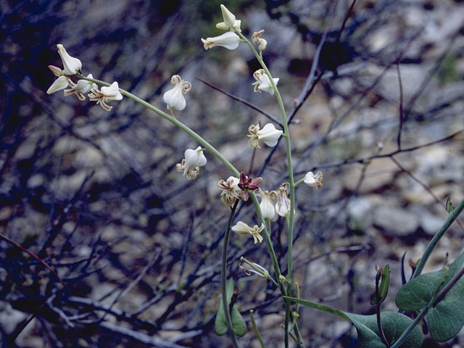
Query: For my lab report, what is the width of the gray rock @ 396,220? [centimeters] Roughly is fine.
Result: 3 cm
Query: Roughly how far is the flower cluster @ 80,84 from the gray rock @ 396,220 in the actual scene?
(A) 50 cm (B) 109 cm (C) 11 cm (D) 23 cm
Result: (A) 50 cm
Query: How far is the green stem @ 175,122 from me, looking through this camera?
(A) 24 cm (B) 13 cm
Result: (A) 24 cm
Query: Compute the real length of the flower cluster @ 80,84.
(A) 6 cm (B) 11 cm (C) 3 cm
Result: (C) 3 cm
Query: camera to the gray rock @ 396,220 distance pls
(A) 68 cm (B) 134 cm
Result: (A) 68 cm
